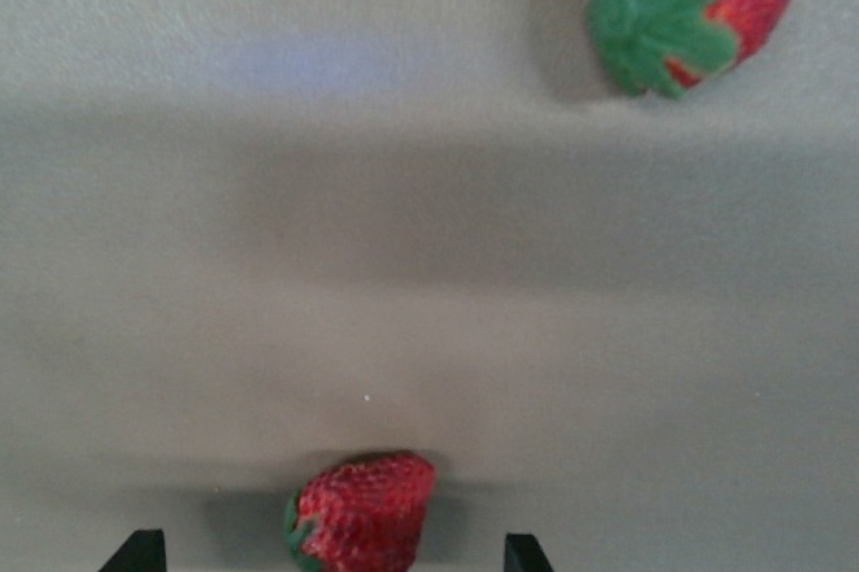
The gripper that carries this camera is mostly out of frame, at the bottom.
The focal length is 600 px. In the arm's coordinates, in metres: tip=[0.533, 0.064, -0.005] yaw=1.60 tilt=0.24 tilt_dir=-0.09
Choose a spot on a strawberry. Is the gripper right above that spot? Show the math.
Strawberry: at (354, 521)
Spot straight below the gripper: (341, 547)
Offset right in the picture: about 0.005 m
Offset up in the picture: about 0.023 m
Picture right, in the arm's axes = (cos(yaw), sin(yaw)) = (cos(1.60), sin(1.60)) = (-0.029, 1.000)
Picture up, in the arm's axes = (-sin(yaw), cos(yaw)) = (-1.000, -0.029)
Move = offset right * picture right + offset up * picture up = 0.005 * (-0.029, 1.000) + 0.023 * (-1.000, -0.029) = (-0.023, 0.004) m
New position = tip + move = (0.533, 0.064) + (-0.023, 0.004) = (0.510, 0.068) m
Length of the move = sqrt((-0.023)^2 + 0.004^2) = 0.023 m
Lined up (within 0.02 m)? 0.023 >= 0.02, so no
